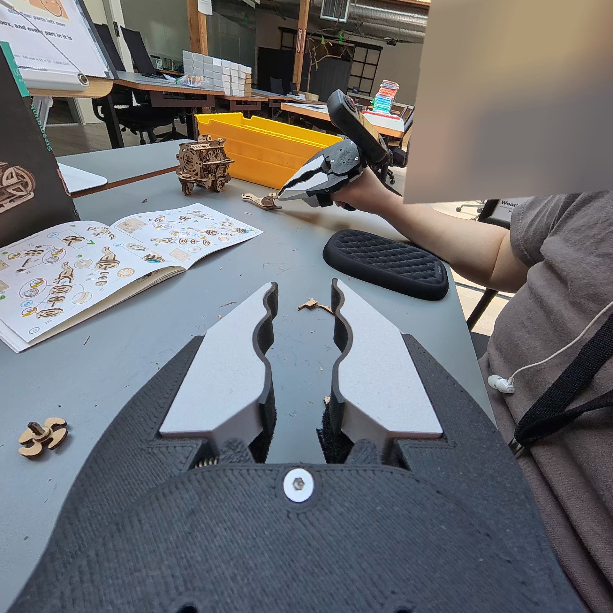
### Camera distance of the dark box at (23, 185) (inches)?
10.3 inches

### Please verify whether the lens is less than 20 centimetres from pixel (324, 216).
nope

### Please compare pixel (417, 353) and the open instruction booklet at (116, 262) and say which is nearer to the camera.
pixel (417, 353)

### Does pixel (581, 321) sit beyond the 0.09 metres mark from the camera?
yep

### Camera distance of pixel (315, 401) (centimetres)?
20.5 centimetres

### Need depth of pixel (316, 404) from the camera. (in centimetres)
20.3 centimetres

